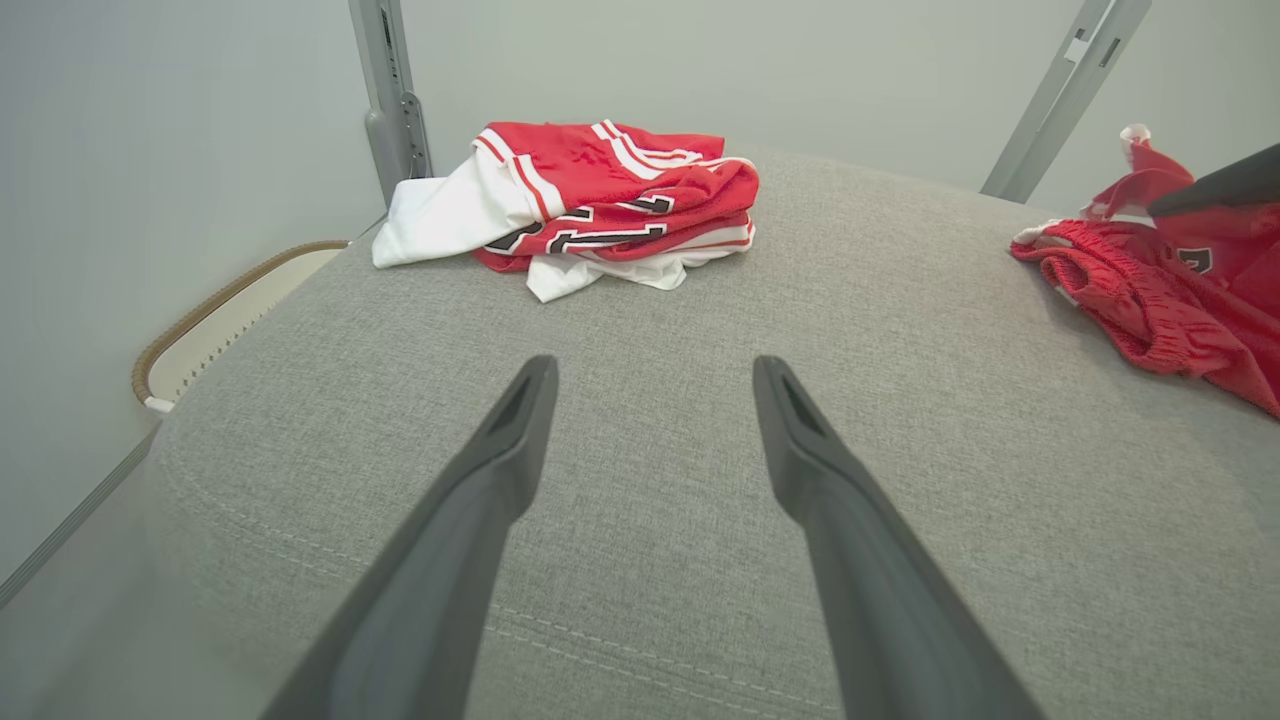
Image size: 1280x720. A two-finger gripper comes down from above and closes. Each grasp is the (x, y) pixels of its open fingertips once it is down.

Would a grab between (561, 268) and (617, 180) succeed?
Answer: Yes

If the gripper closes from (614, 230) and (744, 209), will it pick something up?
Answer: No

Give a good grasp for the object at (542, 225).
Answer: [[578, 276], [619, 173]]

